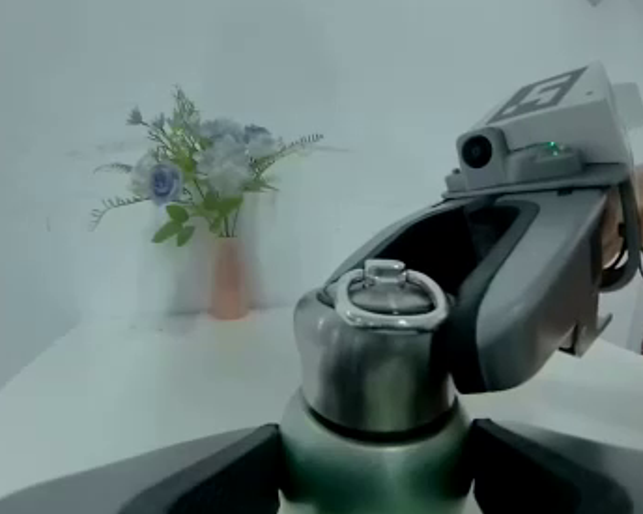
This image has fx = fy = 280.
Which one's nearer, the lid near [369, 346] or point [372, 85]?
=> The lid near [369, 346].
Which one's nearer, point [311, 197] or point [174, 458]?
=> Point [174, 458].
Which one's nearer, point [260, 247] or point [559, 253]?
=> Point [559, 253].
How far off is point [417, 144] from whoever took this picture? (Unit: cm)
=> Approx. 54.4 cm.
